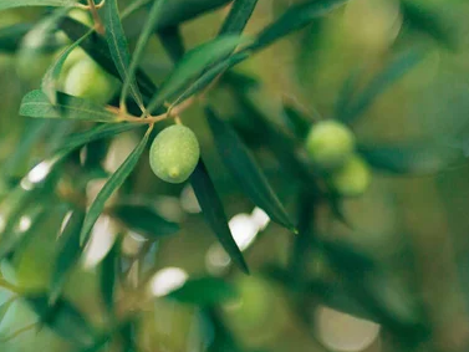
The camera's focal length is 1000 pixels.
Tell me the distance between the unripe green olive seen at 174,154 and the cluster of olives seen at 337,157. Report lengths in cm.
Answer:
9.7 cm
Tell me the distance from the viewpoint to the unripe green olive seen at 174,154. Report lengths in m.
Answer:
0.285 m
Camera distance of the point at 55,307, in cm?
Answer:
37.8 cm
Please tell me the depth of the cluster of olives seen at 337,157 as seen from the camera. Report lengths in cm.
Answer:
36.1 cm
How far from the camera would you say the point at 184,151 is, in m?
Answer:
0.285 m
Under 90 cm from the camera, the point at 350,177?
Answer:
Yes
